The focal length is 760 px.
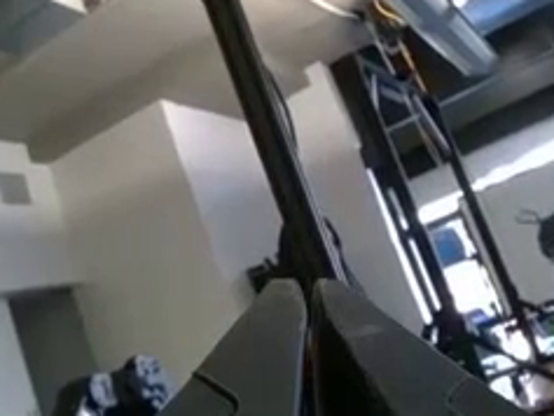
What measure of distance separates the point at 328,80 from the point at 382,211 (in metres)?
0.664

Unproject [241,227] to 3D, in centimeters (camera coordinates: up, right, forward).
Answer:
(-9.2, -16.9, 357.1)

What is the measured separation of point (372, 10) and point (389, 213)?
929 millimetres

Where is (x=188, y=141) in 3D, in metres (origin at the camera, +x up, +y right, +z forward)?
(0.307, -0.413, 3.501)

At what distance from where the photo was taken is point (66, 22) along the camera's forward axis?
87.57 inches

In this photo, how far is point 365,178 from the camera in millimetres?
3489

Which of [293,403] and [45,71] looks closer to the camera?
[293,403]

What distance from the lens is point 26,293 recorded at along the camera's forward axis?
3373mm

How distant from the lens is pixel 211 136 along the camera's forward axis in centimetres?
367.5

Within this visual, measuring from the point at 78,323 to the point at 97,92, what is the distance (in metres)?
1.092

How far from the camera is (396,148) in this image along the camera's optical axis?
350.5 cm

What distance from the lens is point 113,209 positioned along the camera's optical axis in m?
3.560

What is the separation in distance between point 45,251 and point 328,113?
1.459 meters

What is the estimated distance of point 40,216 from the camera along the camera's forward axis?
11.637 ft

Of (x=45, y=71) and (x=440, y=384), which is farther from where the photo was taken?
(x=45, y=71)

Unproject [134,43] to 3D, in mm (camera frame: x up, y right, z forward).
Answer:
(677, -589, 3109)

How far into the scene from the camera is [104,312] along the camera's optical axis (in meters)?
3.560

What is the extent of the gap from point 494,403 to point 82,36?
3.030 m

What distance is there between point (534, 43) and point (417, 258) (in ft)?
3.859

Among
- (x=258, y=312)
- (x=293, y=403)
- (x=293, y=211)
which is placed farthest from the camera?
(x=293, y=211)

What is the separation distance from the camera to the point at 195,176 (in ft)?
11.300

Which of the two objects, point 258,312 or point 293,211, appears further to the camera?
point 293,211

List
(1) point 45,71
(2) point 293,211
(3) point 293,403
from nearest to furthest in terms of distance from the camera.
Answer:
(3) point 293,403 < (2) point 293,211 < (1) point 45,71
